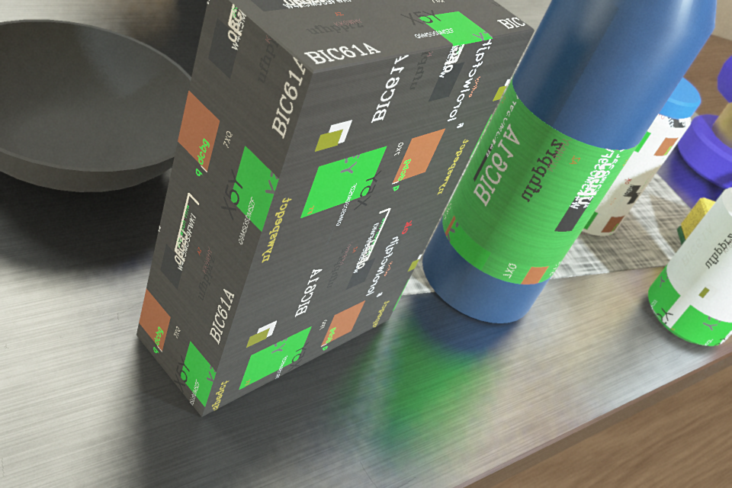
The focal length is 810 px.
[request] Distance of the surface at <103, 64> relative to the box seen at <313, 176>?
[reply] about 12.8 in
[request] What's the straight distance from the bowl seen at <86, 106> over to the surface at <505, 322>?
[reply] about 13.5 in
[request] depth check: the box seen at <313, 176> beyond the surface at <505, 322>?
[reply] nope
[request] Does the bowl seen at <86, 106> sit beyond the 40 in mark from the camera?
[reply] nope
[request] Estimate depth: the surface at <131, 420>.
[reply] about 16.7 in
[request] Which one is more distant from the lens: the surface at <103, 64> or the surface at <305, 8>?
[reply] the surface at <103, 64>
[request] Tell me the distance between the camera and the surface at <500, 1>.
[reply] about 40.9 in
